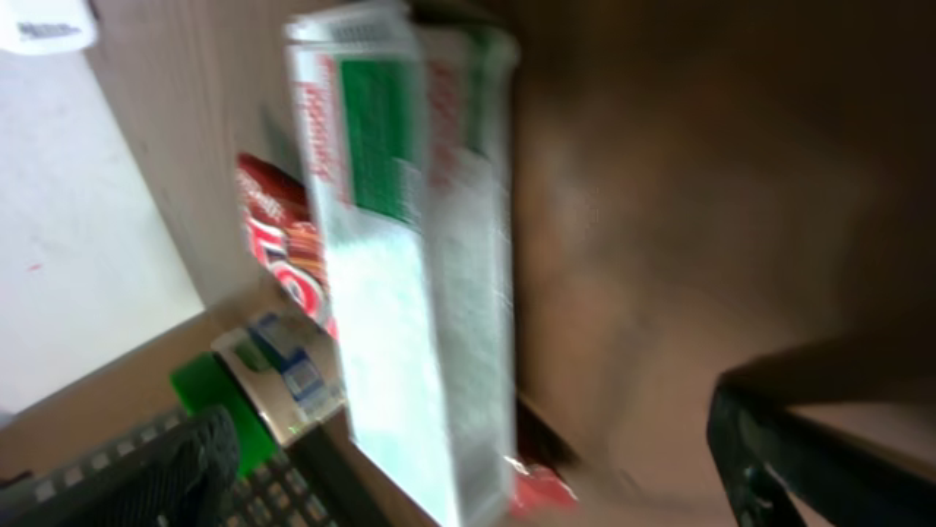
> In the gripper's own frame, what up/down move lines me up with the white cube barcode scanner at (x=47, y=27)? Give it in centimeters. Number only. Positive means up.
8.3
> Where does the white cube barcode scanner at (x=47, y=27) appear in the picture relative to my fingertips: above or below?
above
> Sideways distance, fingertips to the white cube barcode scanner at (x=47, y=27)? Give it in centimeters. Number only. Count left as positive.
29.1
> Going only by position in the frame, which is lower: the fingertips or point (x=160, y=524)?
point (x=160, y=524)
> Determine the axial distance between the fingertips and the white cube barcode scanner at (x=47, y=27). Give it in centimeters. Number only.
29.1
